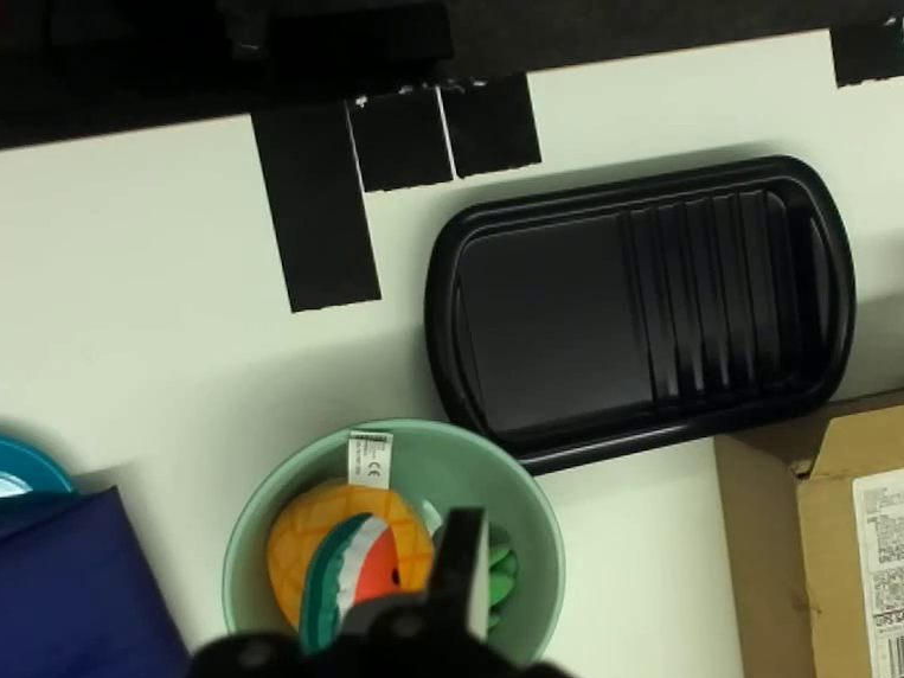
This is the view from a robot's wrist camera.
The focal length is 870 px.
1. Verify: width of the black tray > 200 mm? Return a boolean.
False
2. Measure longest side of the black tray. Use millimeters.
Best guess, 255 mm.
